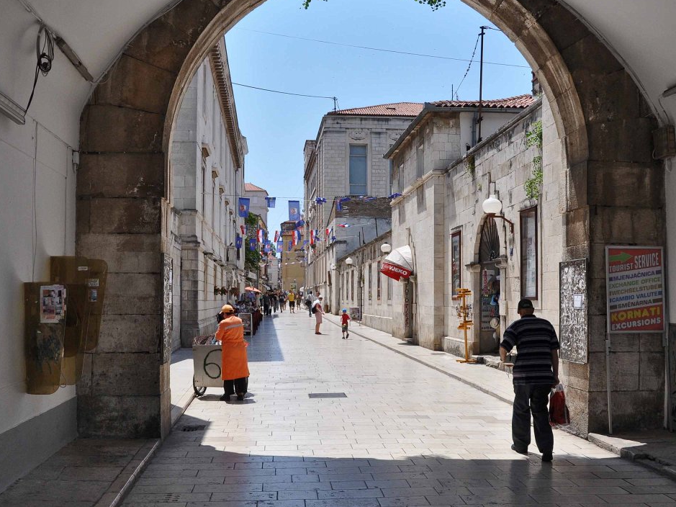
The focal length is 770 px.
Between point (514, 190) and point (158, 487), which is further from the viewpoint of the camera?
point (514, 190)

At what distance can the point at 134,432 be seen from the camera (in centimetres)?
840

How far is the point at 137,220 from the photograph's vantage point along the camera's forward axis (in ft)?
28.0

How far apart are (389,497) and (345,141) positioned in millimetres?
50743

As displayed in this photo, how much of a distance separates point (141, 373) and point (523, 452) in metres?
4.15

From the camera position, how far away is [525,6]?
356 inches

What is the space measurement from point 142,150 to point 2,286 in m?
2.68

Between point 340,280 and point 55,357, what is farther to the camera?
point 340,280

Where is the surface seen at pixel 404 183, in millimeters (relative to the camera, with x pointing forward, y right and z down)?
(26460, 2282, -2416)

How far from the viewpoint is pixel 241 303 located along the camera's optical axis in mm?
30954

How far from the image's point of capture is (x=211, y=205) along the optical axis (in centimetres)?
2746

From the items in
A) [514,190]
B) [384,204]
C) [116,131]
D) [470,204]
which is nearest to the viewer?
[116,131]

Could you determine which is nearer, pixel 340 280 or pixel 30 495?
pixel 30 495

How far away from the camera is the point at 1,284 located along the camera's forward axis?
20.9 ft

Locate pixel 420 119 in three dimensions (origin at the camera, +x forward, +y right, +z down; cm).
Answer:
(2210, 239, -387)

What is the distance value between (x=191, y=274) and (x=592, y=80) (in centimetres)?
1523

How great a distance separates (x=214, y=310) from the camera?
3029 cm

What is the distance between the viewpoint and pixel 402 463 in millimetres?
7578

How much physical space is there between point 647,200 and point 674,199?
321 millimetres

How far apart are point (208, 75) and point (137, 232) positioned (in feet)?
61.2

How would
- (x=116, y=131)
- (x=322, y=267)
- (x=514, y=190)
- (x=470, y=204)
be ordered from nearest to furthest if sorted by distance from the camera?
(x=116, y=131) < (x=514, y=190) < (x=470, y=204) < (x=322, y=267)

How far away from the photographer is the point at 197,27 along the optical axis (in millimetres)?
8738

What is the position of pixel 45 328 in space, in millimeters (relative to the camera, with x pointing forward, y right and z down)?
(7049, -2618, 667)
